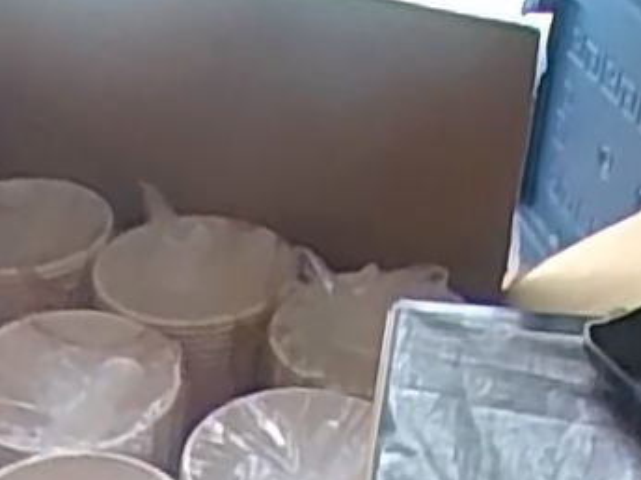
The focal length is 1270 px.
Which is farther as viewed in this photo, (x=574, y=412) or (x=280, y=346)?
(x=280, y=346)

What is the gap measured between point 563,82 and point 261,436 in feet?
3.295

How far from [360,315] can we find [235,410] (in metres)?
0.137

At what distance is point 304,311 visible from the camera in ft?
3.205

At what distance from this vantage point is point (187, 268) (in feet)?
3.297

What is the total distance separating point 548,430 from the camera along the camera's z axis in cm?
60.6

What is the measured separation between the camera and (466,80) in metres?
1.104

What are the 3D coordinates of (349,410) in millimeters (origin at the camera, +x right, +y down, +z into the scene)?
(20, 121, 901)

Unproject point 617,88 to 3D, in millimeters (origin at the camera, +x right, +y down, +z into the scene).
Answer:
(382, -195, 1676)

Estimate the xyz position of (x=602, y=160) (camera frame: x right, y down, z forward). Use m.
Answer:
(0.388, -0.109, 1.787)

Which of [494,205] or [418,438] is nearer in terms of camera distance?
[418,438]

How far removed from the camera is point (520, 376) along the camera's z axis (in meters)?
0.628

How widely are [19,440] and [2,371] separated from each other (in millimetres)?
63

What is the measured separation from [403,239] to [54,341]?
607 millimetres

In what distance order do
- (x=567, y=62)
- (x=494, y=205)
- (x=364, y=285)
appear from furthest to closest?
(x=567, y=62), (x=494, y=205), (x=364, y=285)

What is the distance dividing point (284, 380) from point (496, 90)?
34.8cm

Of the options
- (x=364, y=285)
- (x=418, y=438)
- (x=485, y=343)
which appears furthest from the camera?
(x=364, y=285)

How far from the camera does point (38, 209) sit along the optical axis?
1.052 meters

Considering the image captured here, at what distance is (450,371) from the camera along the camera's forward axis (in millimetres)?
623

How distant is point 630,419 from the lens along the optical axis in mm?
614

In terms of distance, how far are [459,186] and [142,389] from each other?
53.8 centimetres

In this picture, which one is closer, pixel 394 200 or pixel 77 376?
pixel 77 376

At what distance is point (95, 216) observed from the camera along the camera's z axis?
3.498 feet
